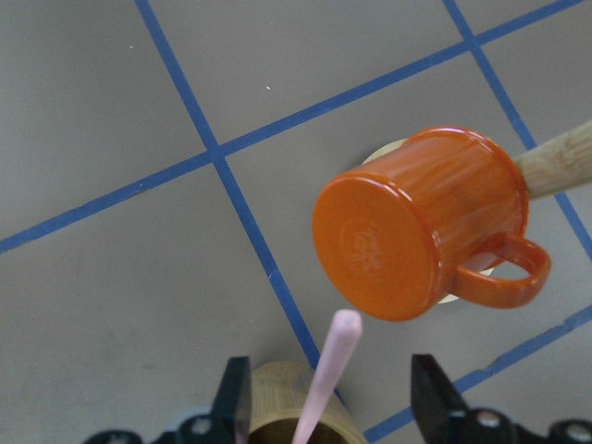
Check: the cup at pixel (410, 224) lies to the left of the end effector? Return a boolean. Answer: False
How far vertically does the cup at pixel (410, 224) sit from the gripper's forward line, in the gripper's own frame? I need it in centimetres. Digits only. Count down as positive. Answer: -5.7
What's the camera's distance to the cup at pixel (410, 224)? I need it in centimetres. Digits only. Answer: 15.6
